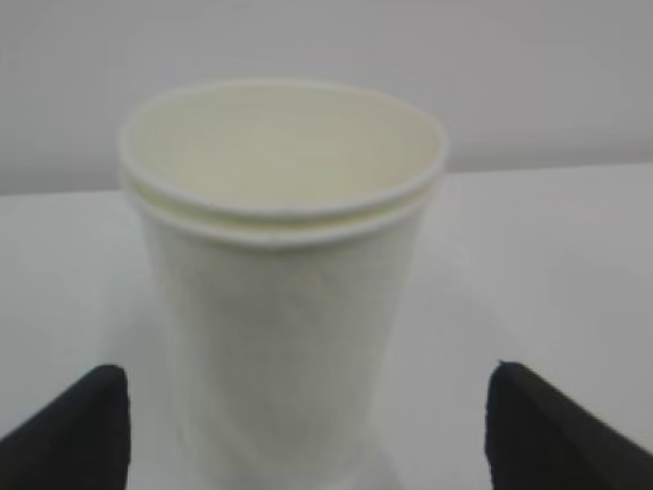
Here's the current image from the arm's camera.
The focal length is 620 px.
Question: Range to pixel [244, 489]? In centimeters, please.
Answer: about 16.3cm

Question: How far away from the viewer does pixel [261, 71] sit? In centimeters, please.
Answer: about 30.0cm

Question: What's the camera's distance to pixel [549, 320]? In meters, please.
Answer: about 0.242m

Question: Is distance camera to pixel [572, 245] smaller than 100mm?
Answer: no

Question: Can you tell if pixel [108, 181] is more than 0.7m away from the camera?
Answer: no

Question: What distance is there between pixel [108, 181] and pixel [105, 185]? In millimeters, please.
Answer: about 3mm

